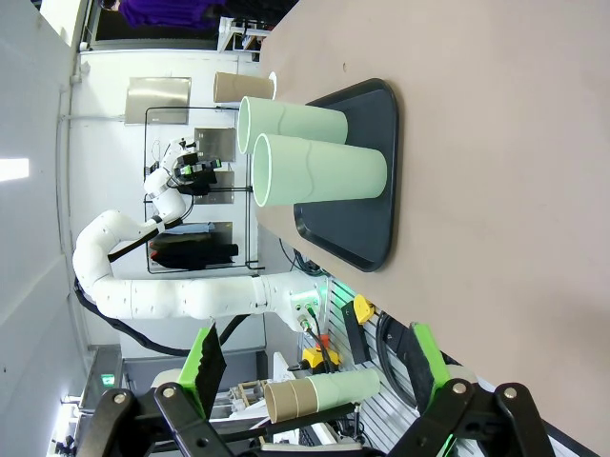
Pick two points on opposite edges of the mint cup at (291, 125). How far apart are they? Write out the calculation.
Physical size ≈ 17.2 cm
Edges: (237, 125), (347, 125)
Size in pixels = 347 - 237 = 110 px
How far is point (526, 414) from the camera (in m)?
0.077
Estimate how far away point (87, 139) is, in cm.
343.1
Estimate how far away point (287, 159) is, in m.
0.368
